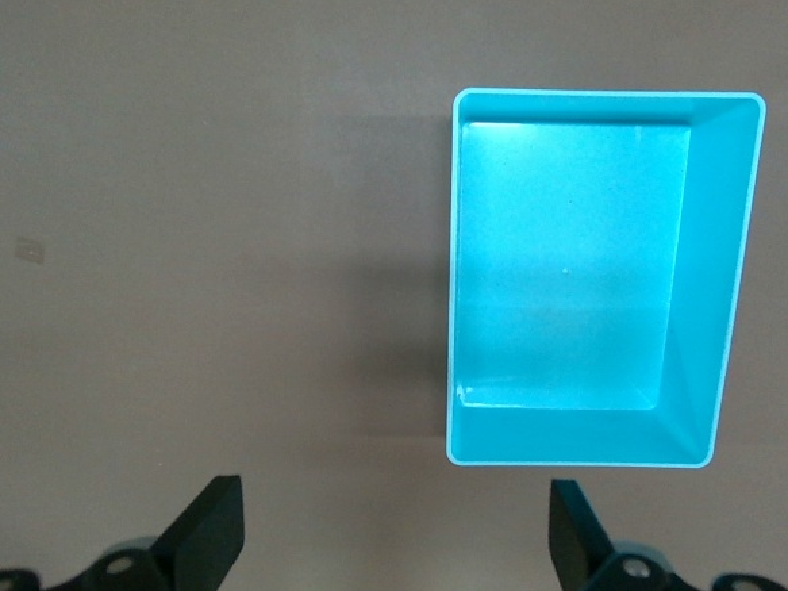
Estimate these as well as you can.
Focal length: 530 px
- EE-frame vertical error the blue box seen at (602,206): 11.3 centimetres up.
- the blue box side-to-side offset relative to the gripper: 17.8 centimetres right.
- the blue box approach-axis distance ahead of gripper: 36.3 centimetres.
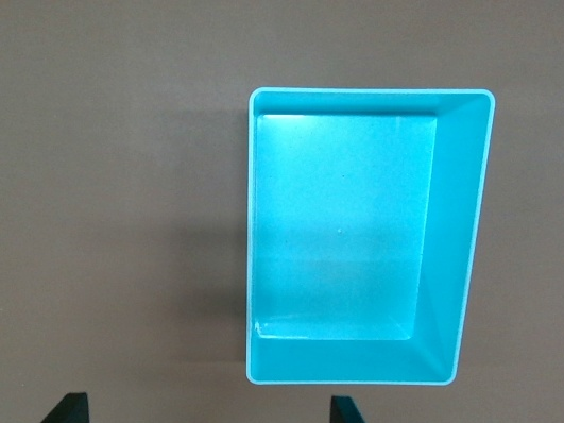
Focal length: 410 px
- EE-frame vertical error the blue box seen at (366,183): 11.0 centimetres up.
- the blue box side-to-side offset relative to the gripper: 17.2 centimetres right.
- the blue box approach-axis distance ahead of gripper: 36.3 centimetres.
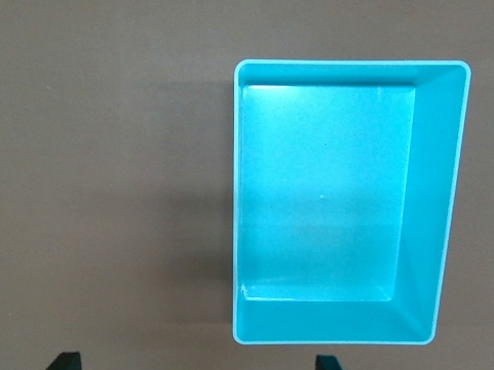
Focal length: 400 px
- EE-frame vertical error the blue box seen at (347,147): 11.4 centimetres up.
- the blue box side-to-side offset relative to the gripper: 16.9 centimetres right.
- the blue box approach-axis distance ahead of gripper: 36.5 centimetres.
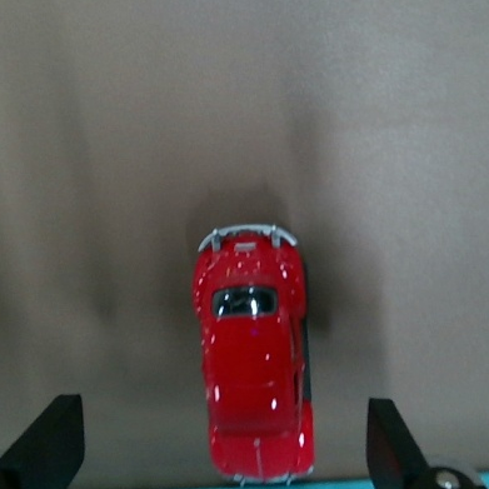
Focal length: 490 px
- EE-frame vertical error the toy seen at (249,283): 4.2 centimetres up.
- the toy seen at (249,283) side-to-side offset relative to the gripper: 0.7 centimetres right.
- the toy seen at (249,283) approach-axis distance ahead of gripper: 1.1 centimetres.
